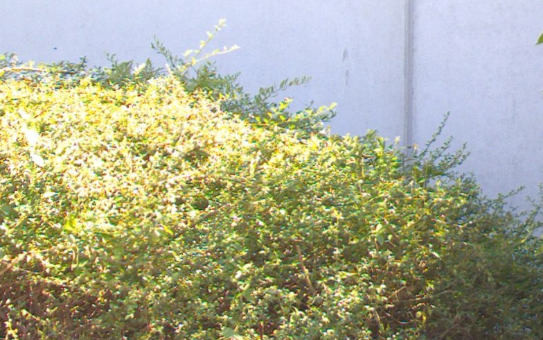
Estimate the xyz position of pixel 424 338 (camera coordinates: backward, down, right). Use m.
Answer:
(-6.00, 0.42, 0.39)

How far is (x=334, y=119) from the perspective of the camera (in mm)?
8032

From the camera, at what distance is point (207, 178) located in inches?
231

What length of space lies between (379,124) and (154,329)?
2.71m

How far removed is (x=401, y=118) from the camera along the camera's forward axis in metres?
7.88

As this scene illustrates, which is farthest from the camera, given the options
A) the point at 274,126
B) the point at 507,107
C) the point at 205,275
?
the point at 507,107

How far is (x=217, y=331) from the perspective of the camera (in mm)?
5395

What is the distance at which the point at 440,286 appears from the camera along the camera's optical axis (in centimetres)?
598

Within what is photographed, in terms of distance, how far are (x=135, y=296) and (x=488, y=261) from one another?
116 centimetres

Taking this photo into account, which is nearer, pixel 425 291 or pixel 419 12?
pixel 425 291

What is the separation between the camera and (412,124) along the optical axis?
783 centimetres

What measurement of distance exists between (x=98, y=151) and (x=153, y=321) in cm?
70

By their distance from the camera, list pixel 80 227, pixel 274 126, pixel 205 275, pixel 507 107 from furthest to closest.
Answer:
pixel 507 107
pixel 274 126
pixel 80 227
pixel 205 275

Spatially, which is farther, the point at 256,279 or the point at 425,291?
the point at 425,291

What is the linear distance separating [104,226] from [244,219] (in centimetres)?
32

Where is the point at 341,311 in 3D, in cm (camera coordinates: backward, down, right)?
(-555, 33, 16)

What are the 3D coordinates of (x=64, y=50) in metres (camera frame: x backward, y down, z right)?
(-8.59, -0.43, -0.75)

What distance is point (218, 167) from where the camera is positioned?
19.4ft

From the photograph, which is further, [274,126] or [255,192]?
[274,126]

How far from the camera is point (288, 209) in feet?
18.4

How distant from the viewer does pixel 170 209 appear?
5425 mm

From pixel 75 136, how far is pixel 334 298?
0.85 meters

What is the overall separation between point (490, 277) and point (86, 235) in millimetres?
1187
